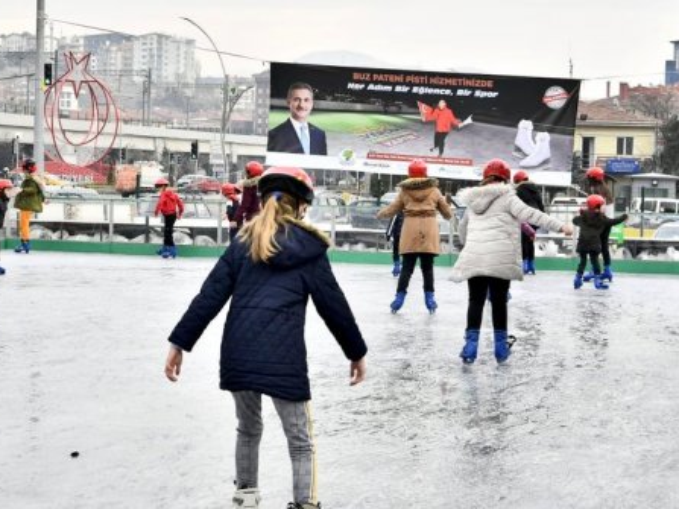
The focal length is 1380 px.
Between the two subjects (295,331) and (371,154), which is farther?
(371,154)

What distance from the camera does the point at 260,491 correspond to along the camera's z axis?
20.3 ft

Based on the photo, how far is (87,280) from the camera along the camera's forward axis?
1910cm

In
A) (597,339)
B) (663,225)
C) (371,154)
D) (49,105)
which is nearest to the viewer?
(597,339)

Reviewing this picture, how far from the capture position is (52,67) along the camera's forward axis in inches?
1402

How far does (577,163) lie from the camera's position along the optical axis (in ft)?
259

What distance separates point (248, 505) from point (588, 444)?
2.57m

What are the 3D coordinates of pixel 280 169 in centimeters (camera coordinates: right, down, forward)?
(-24, -34, 550)

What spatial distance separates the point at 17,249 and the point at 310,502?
21150 millimetres

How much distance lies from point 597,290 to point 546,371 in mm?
8931

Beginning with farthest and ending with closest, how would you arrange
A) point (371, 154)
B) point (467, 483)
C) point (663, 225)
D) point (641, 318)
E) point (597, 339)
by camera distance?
point (371, 154), point (663, 225), point (641, 318), point (597, 339), point (467, 483)

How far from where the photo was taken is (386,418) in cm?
818

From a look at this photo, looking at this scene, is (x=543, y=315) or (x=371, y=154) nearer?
(x=543, y=315)

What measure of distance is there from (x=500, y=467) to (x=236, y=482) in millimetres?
1694

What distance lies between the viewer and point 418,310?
15.3m

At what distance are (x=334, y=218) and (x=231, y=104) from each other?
23754 mm

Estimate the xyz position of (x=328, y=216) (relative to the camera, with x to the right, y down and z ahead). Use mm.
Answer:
(-192, -686, 24992)

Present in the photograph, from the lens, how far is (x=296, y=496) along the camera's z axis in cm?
539

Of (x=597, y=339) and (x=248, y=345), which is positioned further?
(x=597, y=339)

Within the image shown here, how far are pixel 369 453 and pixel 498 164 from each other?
162 inches

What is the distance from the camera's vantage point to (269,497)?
20.0 feet

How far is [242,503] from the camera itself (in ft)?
18.1

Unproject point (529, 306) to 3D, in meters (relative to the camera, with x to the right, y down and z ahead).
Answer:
(2.24, 0.61, 16.24)
